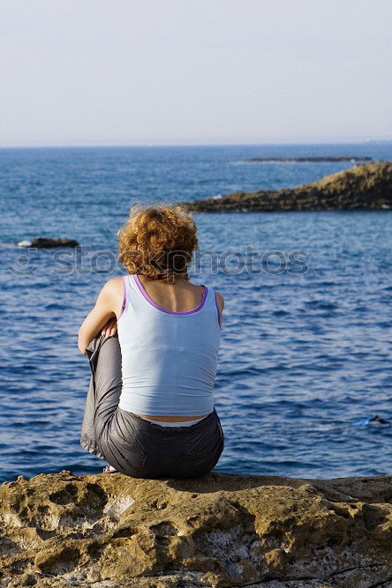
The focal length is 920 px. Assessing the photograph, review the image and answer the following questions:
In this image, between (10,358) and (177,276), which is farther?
(10,358)

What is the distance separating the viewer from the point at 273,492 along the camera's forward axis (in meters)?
4.35

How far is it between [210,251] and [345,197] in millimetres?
17345

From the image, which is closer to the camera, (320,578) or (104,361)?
(320,578)

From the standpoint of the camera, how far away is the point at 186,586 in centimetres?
366

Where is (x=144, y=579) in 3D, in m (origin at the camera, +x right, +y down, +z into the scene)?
(-0.21, 1.13, 3.69)

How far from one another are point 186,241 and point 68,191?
206ft

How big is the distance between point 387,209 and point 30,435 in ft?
122

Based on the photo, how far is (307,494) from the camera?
4346 millimetres

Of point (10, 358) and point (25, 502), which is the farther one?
point (10, 358)

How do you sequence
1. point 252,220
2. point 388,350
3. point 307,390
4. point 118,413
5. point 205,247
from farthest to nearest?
point 252,220
point 205,247
point 388,350
point 307,390
point 118,413

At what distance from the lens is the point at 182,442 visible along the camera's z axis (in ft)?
15.4

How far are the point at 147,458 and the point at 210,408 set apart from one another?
442mm

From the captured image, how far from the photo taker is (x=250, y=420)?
1161cm

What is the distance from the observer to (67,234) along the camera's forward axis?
37165 millimetres

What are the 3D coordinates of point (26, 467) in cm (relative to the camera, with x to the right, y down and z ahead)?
(-183, 187, 993)

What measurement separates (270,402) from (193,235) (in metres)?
7.74

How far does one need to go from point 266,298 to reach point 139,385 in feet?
52.5

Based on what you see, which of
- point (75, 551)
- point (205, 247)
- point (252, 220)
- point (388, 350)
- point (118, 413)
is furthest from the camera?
point (252, 220)

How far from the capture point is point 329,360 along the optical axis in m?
14.7

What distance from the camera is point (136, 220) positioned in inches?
188

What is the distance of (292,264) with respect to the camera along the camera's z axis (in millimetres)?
27140

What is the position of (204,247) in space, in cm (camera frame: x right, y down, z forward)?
(29, -163, 3210)
